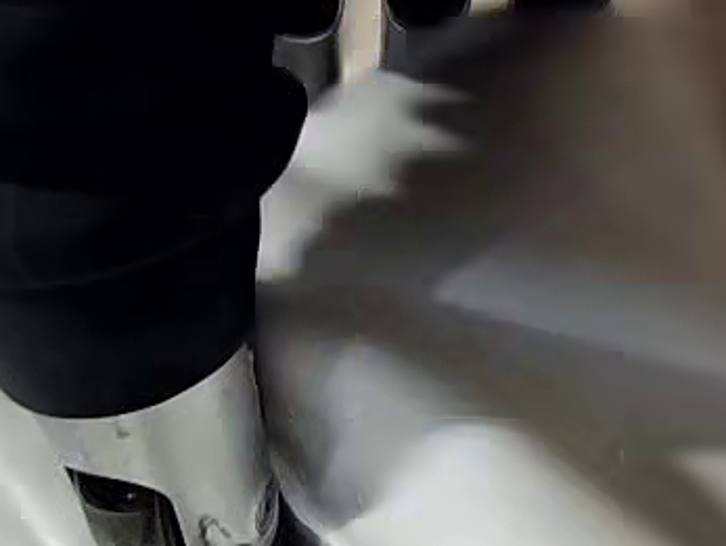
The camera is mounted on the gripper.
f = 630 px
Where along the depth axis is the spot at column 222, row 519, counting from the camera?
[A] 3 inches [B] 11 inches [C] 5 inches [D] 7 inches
[A]
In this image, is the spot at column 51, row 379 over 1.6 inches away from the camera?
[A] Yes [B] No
[A]
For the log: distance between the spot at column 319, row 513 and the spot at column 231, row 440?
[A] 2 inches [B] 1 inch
[B]
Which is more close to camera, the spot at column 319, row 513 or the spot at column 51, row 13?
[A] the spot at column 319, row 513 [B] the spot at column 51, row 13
[B]
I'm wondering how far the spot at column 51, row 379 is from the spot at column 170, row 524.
1 inch
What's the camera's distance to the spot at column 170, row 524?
3 inches
